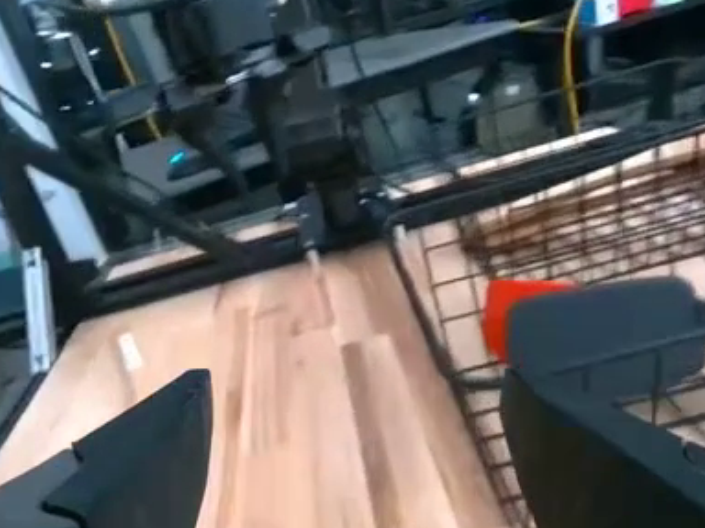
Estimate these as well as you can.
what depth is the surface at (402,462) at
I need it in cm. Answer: 37.9
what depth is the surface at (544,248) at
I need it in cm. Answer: 60.0
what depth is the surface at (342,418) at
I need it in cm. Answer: 43.4
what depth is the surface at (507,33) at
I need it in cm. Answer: 116.8
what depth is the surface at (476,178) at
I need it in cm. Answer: 79.6
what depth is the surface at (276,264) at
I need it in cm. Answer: 73.4
